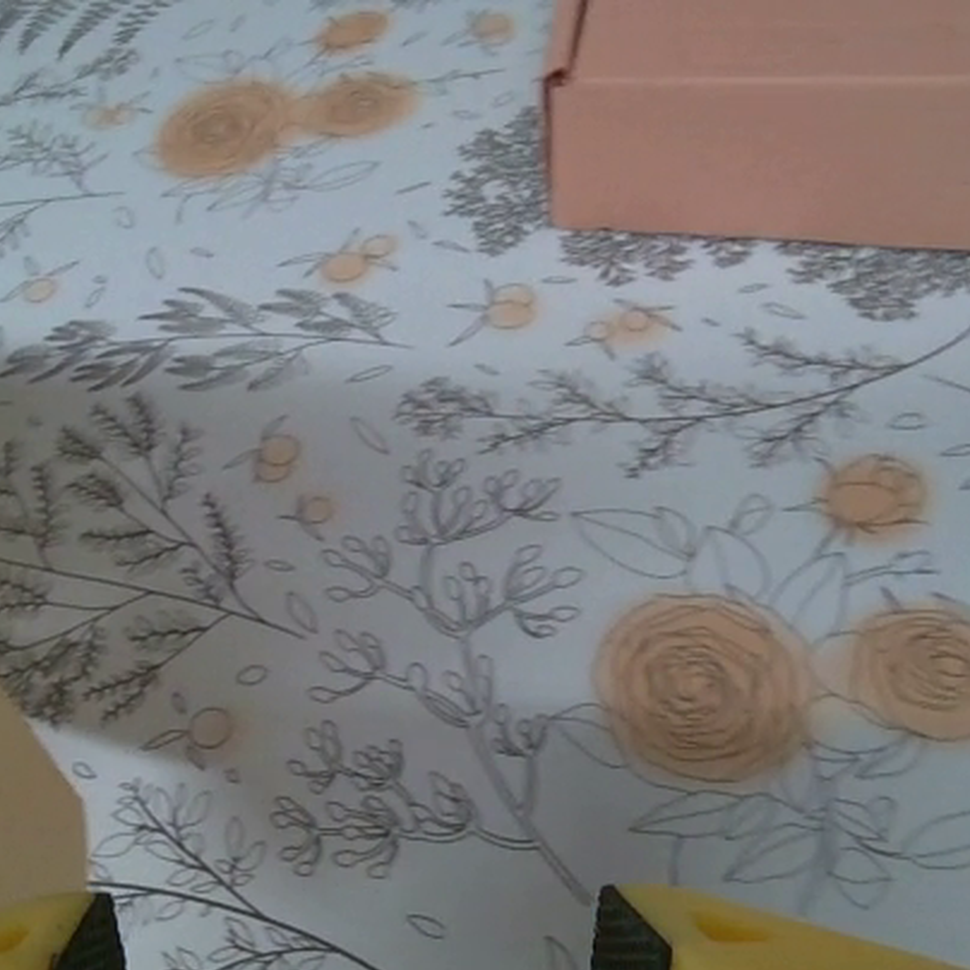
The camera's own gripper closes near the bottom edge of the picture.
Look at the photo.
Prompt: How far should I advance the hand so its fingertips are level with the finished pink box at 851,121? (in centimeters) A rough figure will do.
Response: 15 cm.

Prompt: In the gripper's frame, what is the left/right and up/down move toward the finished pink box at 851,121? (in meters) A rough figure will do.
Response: Right by 0.11 m; up by 0.08 m.

